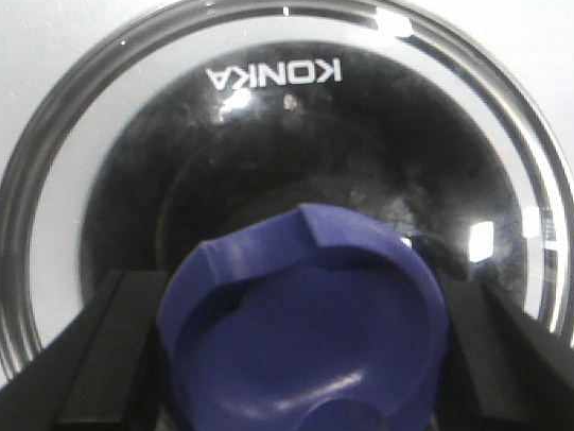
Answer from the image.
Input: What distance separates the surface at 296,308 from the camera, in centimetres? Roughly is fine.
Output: 10
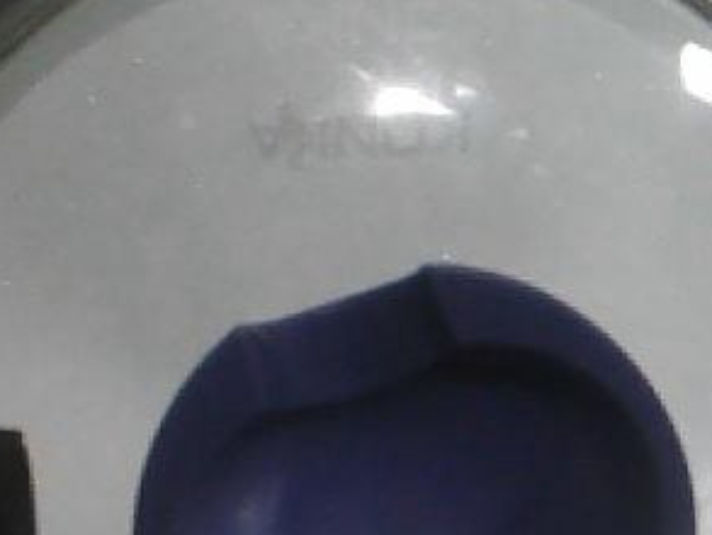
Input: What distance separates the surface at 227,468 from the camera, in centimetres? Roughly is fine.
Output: 13
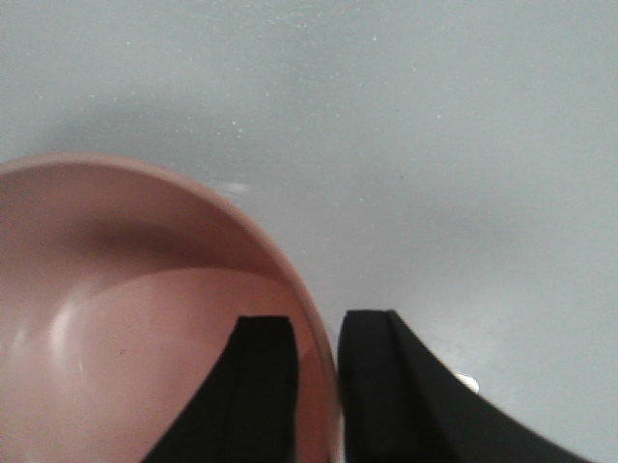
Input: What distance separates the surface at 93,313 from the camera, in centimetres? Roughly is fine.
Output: 16
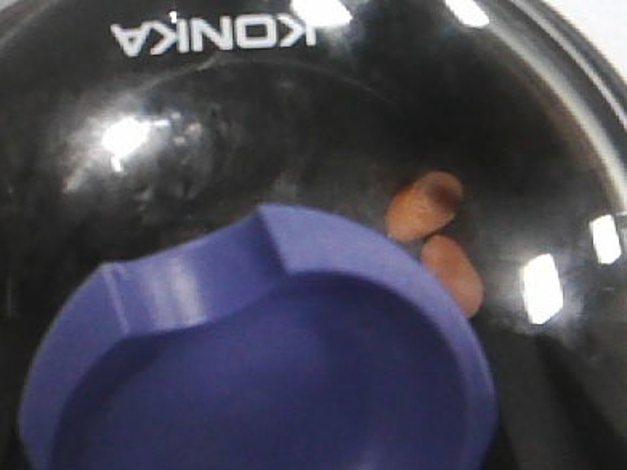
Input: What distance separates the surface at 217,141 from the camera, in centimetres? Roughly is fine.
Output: 17
